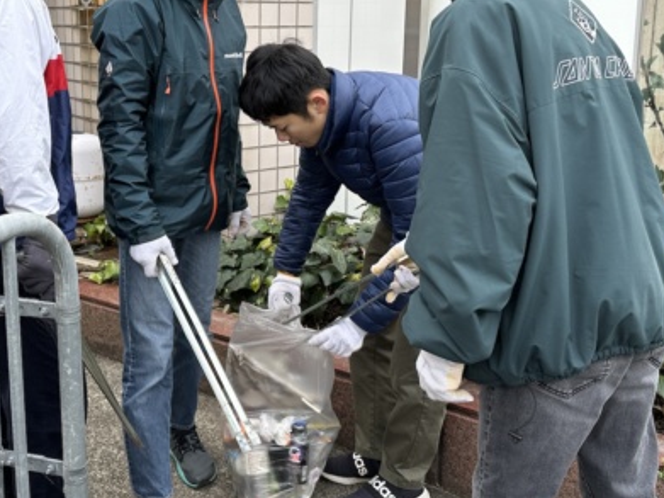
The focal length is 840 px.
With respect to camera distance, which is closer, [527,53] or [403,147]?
[527,53]

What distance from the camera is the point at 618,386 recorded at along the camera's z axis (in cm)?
195

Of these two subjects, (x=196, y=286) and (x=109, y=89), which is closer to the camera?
(x=109, y=89)

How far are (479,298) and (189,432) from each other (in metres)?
1.90

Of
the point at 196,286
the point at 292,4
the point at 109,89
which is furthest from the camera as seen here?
the point at 292,4

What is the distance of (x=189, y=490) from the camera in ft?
10.3

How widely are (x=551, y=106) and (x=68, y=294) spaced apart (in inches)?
41.7

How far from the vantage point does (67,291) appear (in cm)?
174

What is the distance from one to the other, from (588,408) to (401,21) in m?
3.26

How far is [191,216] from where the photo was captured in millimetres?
2707

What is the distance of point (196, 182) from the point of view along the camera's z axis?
2696mm

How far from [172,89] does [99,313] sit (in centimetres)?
185

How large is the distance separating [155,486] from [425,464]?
945 mm

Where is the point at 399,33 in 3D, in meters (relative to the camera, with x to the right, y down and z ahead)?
(0.38, -1.22, 4.74)

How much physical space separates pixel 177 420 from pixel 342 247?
1249mm

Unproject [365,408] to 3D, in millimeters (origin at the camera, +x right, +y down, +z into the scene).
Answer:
(117, 581, 3165)

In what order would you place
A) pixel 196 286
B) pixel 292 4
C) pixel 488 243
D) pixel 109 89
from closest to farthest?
pixel 488 243
pixel 109 89
pixel 196 286
pixel 292 4

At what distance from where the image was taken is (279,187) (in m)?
5.07

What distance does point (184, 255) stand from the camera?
289 cm

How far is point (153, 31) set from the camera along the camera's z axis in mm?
2491

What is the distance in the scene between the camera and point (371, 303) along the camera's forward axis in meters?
2.73

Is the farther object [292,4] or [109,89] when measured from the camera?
[292,4]

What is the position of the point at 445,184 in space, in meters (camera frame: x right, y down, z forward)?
(0.22, -0.13, 1.69)
